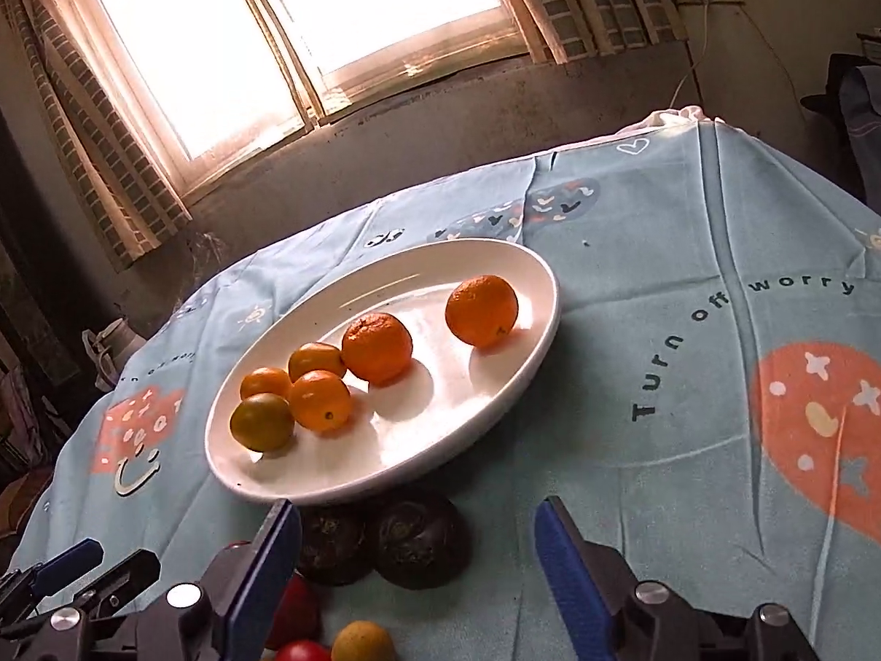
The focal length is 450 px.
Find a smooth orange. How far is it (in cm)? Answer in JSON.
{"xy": [319, 401], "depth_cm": 25.8}
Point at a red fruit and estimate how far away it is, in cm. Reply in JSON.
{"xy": [299, 615], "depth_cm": 17.2}
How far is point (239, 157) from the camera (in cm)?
101.5
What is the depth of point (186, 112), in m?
1.007
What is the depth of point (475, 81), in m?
0.834
